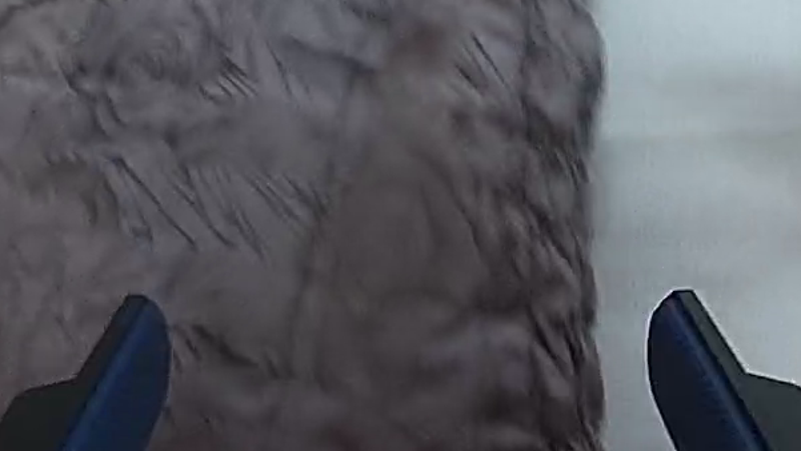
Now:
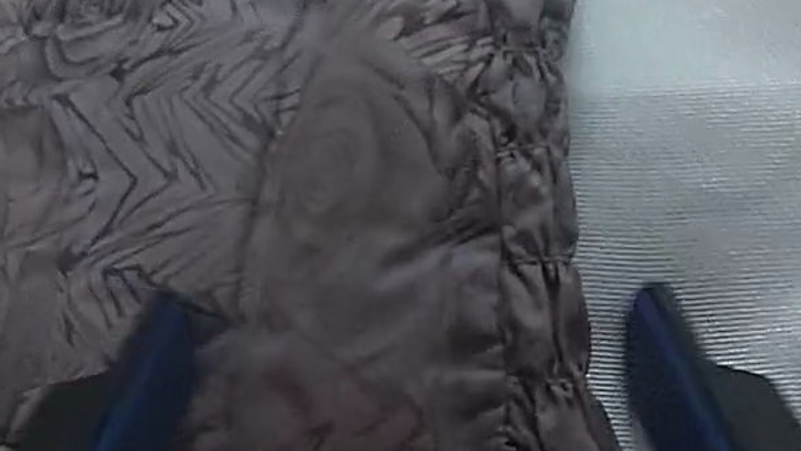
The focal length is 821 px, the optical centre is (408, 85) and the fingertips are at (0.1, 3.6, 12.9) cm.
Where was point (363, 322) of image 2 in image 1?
[412, 387]
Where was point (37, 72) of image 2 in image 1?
[88, 129]
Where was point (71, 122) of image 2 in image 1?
[125, 182]
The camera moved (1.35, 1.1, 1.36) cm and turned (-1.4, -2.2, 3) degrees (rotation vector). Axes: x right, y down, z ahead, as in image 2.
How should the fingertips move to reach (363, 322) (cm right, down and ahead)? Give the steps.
Match in image 1: (412, 387)
Lens distortion: small
Without the rotation = (412, 387) rotated by (1.4, 2.2, -3) degrees = (459, 363)
Disparity in x = 459 - 363 = 96 px
Pixels from centre = 459 - 408 = 51 px
Depth = (focal length * move right - pixels from centre * move ahead) / disparity = (821 * 1.35 - 51 * 1.36) / 96 = (1108.35 - 69.36) / 96 = 1038.99 / 96 = 10.8 cm
Right of the camera = (x - centre x) * depth / focal length = (363 - 408) * 10.8 / 821 = -0.6 cm
Down from the camera = (y - centre y) * depth / focal length = (322 - 85) * 10.8 / 821 = 3.1 cm
From the fingertips = (right, down, depth) - fingertips = (-0.6, 3.1, 10.8) - (0.1, 3.6, 12.9) = (-0.7, -0.5, -2.1) cm
Between the fingers? yes
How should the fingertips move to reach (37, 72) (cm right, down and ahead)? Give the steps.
Match in image 1: (88, 129)
Lens distortion: too large to triangulate
Depth by eye: about 15.3 cm
Right of the camera: about -7.5 cm
Down from the camera: about -0.3 cm
From the fingertips = (right, down, depth) - fingertips = (-7.5, -0.3, 15.3) - (0.1, 3.6, 12.9) = (-7.6, -3.9, 2.4) cm
Between the fingers? no
